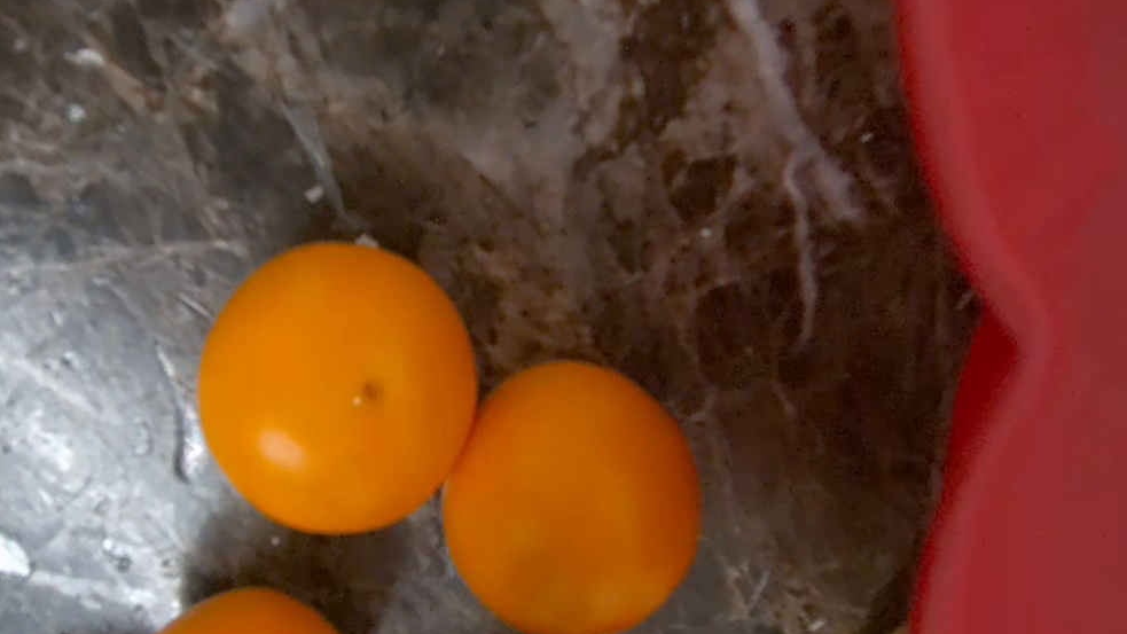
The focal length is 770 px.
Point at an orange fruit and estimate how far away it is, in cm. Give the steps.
Location: (334, 355)
Endpoints: (269, 516), (403, 259)
Span in the image = √((403 − 269)² + (516 − 259)²) = 290 px
Real span ≈ 3.1 cm
Depth = focal length × real span / span in the image = 770 × 3.1 / 290 = 8.2 cm
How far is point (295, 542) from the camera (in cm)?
11.9
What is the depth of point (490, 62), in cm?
10.0
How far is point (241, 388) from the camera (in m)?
0.082
